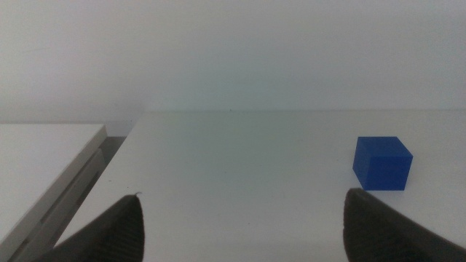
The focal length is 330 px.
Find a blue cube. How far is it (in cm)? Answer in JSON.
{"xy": [382, 163], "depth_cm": 39.3}
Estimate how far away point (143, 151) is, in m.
0.518
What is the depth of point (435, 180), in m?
0.434
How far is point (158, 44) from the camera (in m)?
0.592
